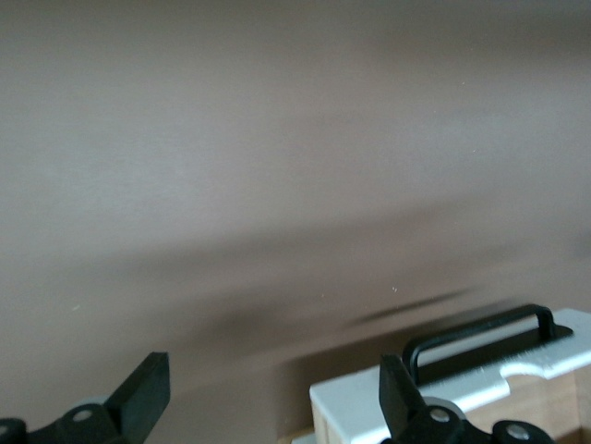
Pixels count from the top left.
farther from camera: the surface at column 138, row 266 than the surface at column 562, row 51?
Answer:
no
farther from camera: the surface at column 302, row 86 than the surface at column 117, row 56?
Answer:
yes
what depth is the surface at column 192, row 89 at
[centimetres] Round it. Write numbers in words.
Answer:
thirty-seven centimetres
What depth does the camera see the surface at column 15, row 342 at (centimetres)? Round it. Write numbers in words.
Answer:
thirty-three centimetres
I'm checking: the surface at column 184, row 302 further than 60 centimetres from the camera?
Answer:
no
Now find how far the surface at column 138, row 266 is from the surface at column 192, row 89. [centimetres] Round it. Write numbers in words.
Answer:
nineteen centimetres
